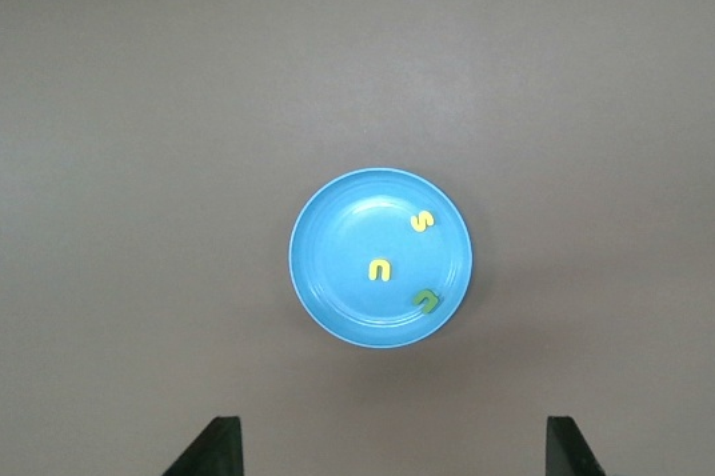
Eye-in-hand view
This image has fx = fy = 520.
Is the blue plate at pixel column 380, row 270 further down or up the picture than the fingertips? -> up
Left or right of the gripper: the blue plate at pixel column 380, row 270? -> left
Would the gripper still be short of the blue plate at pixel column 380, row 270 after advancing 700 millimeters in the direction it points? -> no
